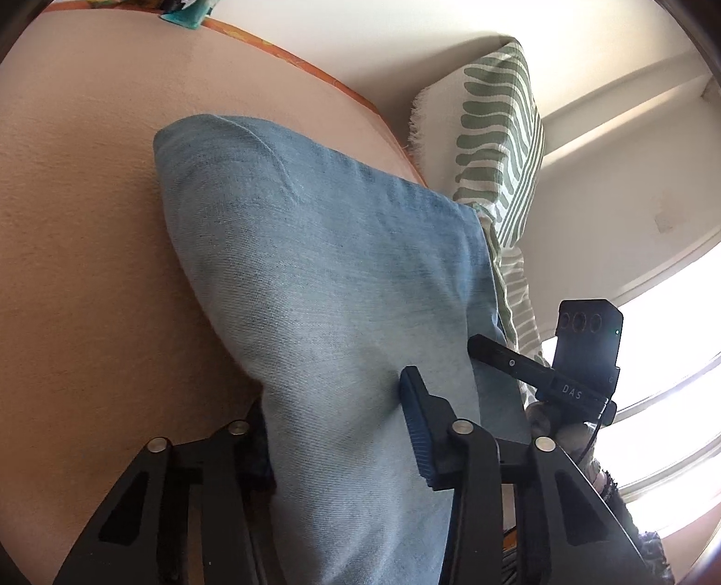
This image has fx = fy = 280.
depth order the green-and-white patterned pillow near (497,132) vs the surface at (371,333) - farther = The green-and-white patterned pillow near (497,132)
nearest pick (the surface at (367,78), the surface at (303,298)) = The surface at (303,298)
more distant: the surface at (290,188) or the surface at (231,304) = The surface at (290,188)
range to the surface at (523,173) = 58 centimetres
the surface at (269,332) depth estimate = 8 centimetres
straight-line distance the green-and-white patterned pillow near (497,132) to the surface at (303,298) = 55 centimetres
